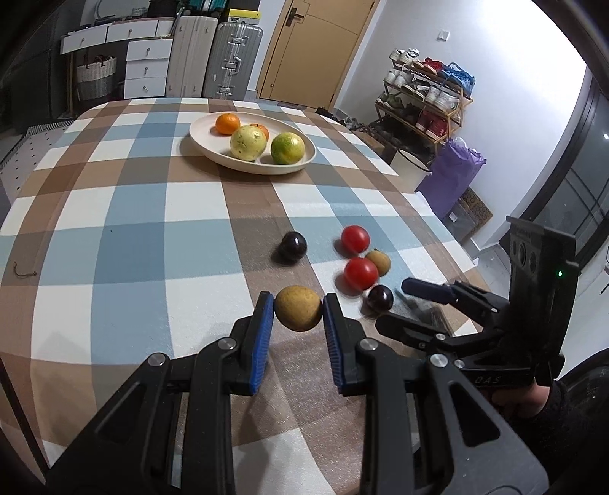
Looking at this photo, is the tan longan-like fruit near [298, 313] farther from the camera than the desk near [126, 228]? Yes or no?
no
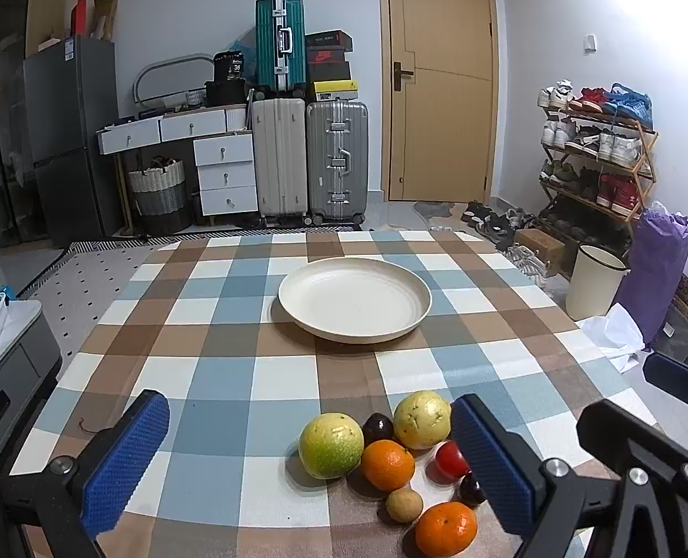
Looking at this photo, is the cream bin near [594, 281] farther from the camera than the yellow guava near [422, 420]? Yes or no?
yes
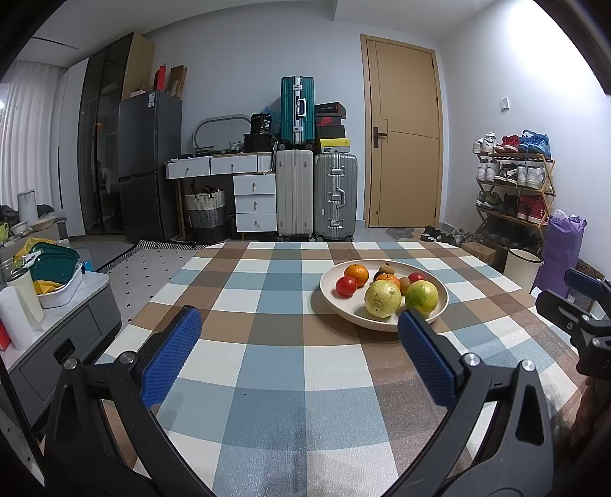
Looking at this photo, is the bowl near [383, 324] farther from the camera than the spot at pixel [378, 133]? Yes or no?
no
